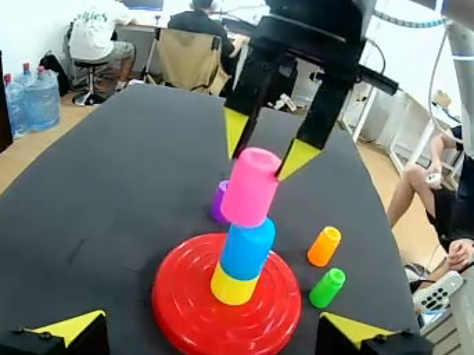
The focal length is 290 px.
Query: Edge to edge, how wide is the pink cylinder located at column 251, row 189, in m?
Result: 0.03 m
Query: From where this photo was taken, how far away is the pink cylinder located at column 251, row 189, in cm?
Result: 21 cm
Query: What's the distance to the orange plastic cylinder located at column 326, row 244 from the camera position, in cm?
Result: 37 cm
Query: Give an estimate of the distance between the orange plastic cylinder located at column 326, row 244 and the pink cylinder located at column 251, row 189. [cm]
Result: 21 cm
